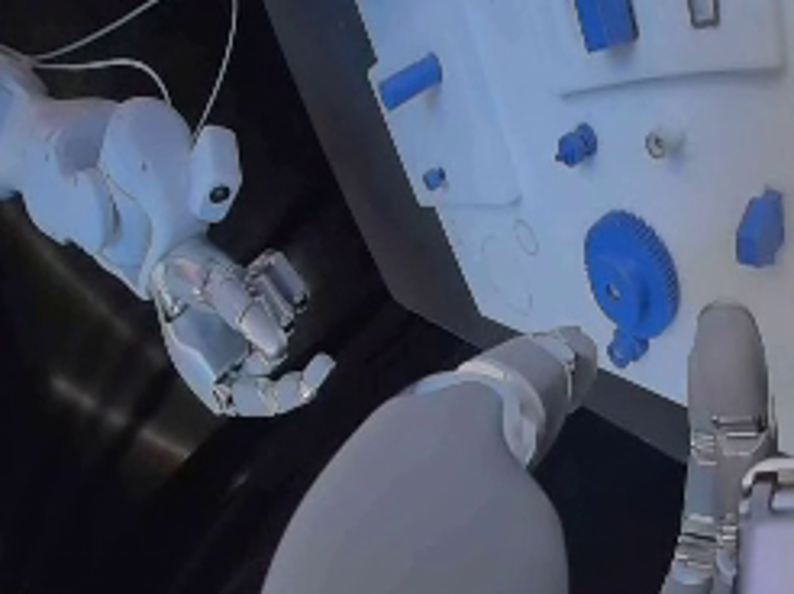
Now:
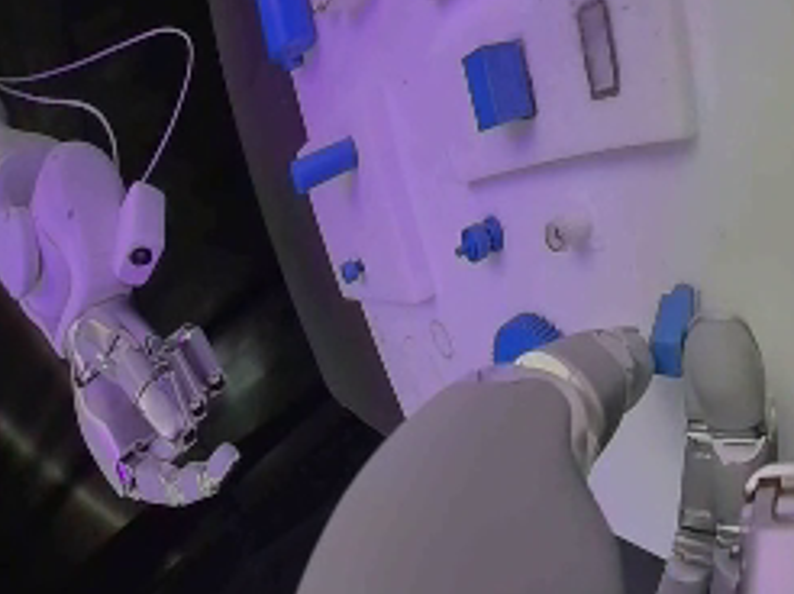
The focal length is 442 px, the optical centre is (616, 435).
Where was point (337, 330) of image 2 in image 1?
[406, 237]
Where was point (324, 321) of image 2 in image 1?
[389, 229]
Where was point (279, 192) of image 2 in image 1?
[335, 109]
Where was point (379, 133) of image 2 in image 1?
[463, 50]
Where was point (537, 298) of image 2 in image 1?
[629, 199]
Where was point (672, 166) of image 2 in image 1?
[763, 90]
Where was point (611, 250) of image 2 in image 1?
[704, 158]
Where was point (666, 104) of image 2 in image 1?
[760, 37]
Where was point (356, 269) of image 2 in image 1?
[438, 177]
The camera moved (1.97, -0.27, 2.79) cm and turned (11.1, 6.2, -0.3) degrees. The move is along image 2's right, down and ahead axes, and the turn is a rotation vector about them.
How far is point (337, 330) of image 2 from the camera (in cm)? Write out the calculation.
Match in image 1: (406, 237)
Lens distortion: too large to triangulate
Depth ≈ 43.8 cm
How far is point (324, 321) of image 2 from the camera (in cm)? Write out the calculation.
Match in image 1: (389, 229)
Lens distortion: too large to triangulate
Depth ≈ 45.9 cm
